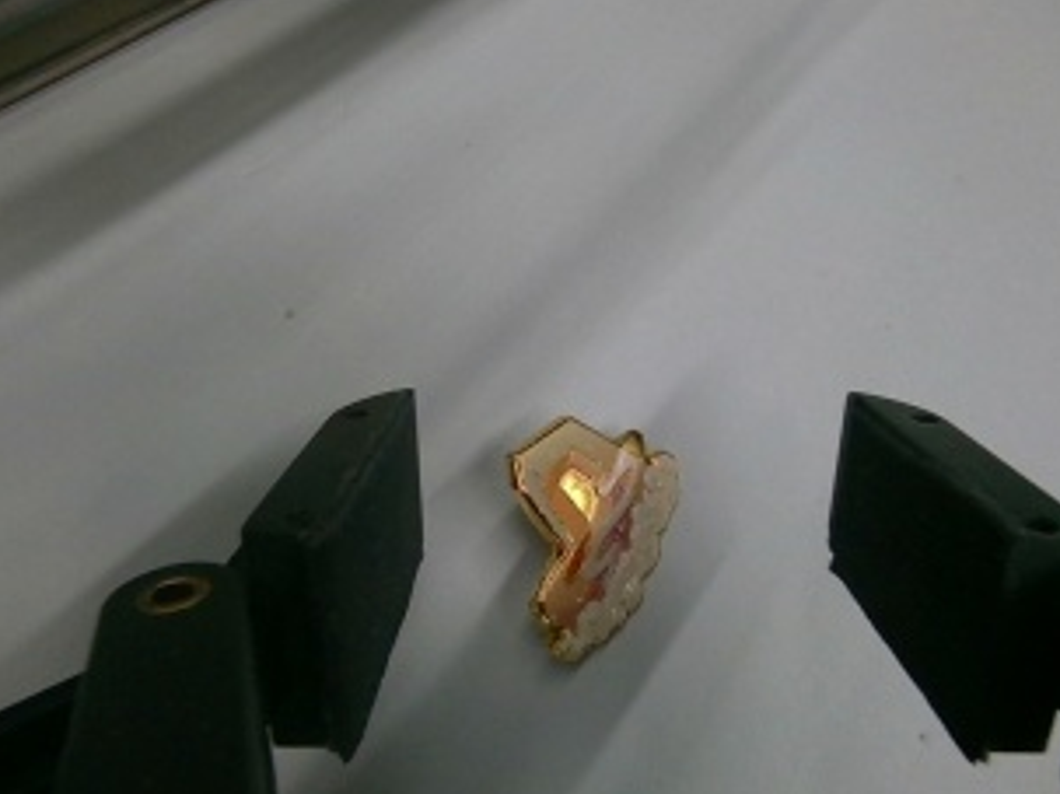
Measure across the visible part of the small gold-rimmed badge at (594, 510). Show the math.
Actual span ≈ 3.5 cm
Endpoints: (594, 428), (594, 648)
Span in the image = 648 − 428 = 220 px
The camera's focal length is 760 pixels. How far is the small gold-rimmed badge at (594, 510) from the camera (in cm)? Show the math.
Depth = focal length × actual span / span in the image = 760 × 3.5 / 220 = 12.1 cm
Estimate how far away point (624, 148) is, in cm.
16.5
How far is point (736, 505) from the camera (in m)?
0.138
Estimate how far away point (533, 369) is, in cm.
13.7
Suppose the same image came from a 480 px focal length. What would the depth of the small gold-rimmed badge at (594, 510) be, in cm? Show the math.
Depth = focal length × actual span / span in the image = 480 × 3.5 / 220 = 7.6 cm
